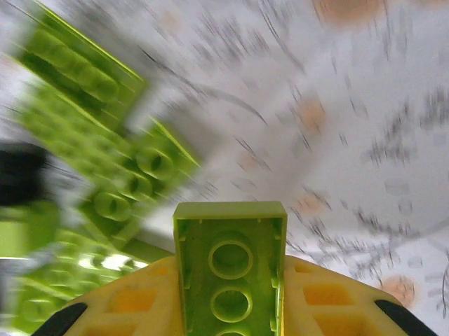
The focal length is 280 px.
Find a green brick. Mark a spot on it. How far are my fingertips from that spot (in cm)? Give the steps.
Where the fingertips would meet: at (230, 271), depth ~ 9.3 cm
Green brick: at (229, 243), depth ~ 8.0 cm
Forward = object depth - fingertip depth = 8.0 - 9.3 = -1.3 cm
Right of the fingertips ~ 0.0 cm
Down from the fingertips ~ -1.4 cm
Straight-line distance = sqrt(forward**2 + right**2 + down**2) = sqrt((-1.3)**2 + 0.0**2 + (-1.4)**2) = 1.9 cm
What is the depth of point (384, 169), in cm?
14.2
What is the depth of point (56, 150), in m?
0.150
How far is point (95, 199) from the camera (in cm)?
14.1
